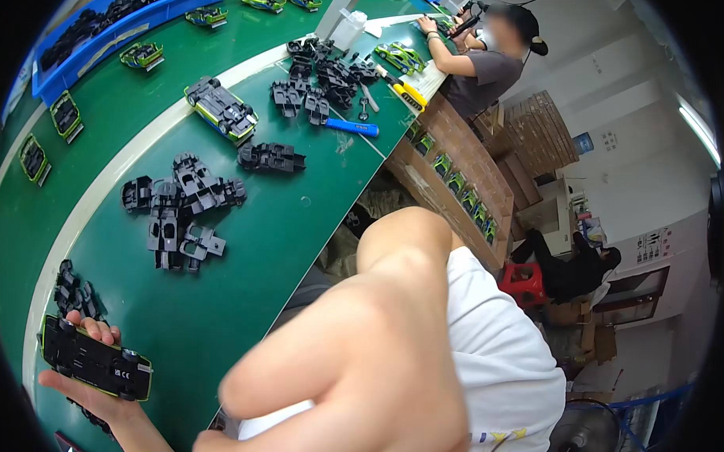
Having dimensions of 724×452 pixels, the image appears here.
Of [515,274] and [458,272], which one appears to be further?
[515,274]

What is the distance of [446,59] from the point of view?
2.275 feet

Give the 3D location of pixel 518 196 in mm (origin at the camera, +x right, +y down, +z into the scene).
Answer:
(1645, -312, 2157)

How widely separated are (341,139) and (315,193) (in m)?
0.124

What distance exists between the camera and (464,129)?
3.087 ft

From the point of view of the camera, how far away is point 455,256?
24.2 centimetres

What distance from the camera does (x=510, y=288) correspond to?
5.779ft

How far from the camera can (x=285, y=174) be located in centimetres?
34.1

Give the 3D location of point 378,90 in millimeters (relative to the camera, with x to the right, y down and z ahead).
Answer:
(40, -318, 507)

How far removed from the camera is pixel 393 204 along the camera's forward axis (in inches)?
31.00

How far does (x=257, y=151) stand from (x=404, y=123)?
13.79 inches

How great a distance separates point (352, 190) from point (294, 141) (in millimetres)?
126

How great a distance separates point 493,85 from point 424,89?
0.425 m

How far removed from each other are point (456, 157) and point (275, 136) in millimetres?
705

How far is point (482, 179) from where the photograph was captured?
2.940ft

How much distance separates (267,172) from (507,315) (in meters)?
0.349

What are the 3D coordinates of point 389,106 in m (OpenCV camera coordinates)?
(0.065, -0.275, 0.507)

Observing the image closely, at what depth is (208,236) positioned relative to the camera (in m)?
0.253

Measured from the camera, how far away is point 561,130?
1.444m

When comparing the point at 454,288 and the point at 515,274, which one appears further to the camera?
the point at 515,274
